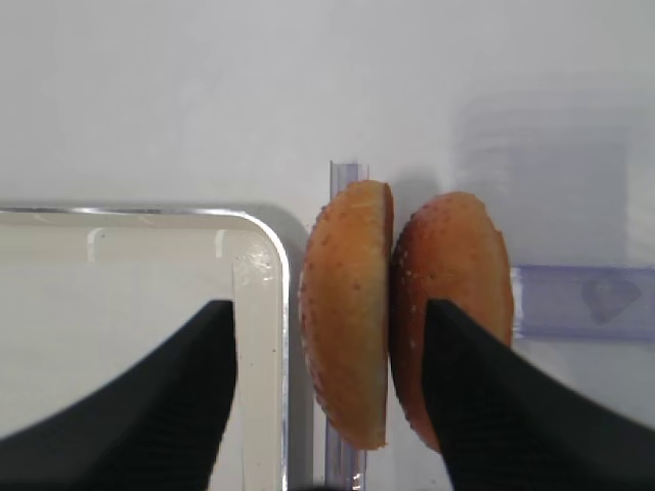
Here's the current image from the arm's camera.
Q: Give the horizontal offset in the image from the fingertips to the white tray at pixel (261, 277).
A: left 1.3 inches
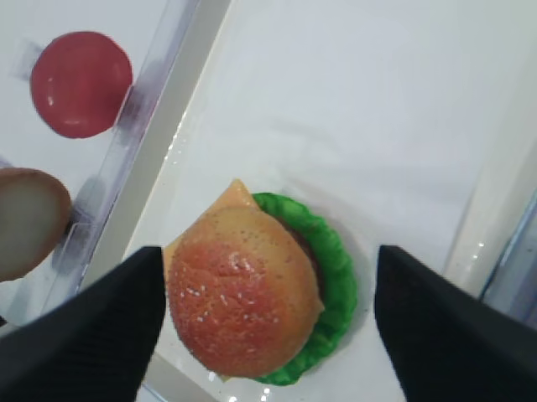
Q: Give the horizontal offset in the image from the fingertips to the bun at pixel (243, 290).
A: left 0.5 inches
